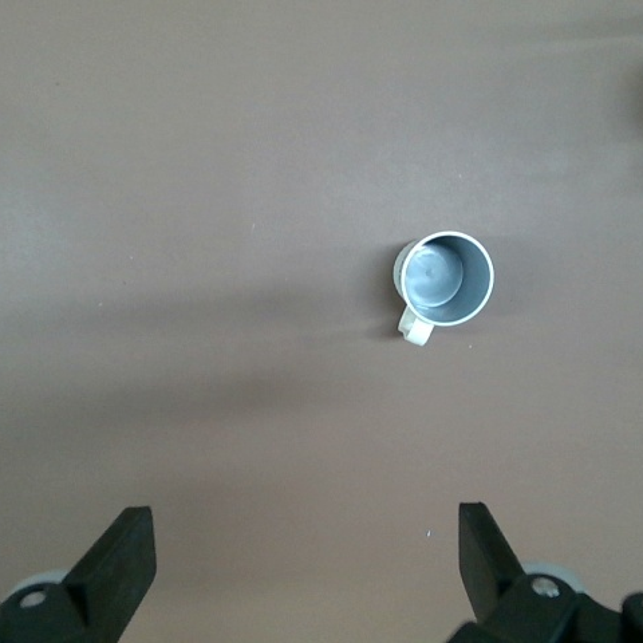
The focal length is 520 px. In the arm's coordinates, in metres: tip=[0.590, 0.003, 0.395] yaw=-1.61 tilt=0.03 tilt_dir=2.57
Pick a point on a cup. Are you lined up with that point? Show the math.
Cup: pixel (444, 271)
Spot straight below the gripper: (334, 326)
Error right in the image ≈ 0.117 m
Error up in the image ≈ 0.057 m
Image right, in the arm's axes = (cos(yaw), sin(yaw)) = (cos(-1.61), sin(-1.61)) = (-0.039, -0.999)
Image up, in the arm's axes = (-sin(yaw), cos(yaw)) = (0.999, -0.039)
Move = error right * image right + error up * image up = 0.117 * (-0.039, -0.999) + 0.057 * (0.999, -0.039) = (0.052, -0.119) m
New position = tip + move = (0.590, 0.003) + (0.052, -0.119) = (0.642, -0.116) m
Length of the move = sqrt(0.052^2 + (-0.119)^2) = 0.130 m
Lined up (within 0.02 m)? 0.130 >= 0.02, so no
